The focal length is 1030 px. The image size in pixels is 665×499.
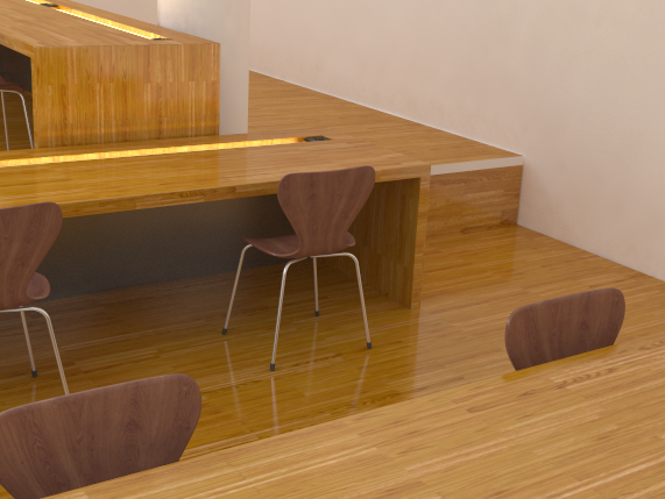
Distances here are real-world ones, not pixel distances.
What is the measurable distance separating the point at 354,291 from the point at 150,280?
850mm

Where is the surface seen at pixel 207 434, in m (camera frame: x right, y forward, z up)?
(-0.37, 3.14, -0.56)

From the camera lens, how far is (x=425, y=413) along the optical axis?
6.55ft

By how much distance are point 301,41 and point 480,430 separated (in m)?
5.47

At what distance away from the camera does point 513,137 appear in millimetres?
5435

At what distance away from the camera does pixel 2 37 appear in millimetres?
4181

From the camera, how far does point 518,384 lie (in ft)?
7.02

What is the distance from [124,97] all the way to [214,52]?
42 cm

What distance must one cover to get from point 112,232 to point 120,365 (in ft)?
2.58

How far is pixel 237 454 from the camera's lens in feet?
5.98

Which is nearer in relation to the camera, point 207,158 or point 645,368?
point 645,368

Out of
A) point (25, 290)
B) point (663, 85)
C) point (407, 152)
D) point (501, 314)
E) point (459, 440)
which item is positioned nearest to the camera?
point (459, 440)

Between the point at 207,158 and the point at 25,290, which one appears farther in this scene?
the point at 207,158

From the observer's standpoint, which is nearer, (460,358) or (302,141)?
(460,358)

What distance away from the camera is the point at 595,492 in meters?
1.74

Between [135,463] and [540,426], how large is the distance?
759 millimetres

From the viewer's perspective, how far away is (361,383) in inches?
139

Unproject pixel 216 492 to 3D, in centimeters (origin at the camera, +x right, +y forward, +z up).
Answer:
(-19, 170, -40)

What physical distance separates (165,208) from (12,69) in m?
2.82

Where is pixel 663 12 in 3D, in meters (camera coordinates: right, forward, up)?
(1.47, 4.51, 1.06)

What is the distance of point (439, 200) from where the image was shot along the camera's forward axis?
16.9 feet

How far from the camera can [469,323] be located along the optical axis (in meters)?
4.08

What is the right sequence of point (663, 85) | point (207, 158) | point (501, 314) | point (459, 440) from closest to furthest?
point (459, 440)
point (207, 158)
point (501, 314)
point (663, 85)
